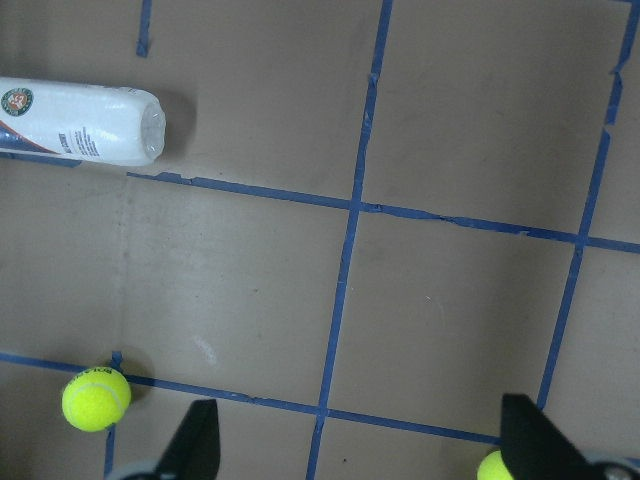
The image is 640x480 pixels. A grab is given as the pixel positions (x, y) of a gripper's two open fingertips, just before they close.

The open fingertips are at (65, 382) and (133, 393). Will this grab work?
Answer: Yes

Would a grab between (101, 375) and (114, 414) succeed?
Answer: No

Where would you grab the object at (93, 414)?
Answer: [[71, 368], [127, 425]]

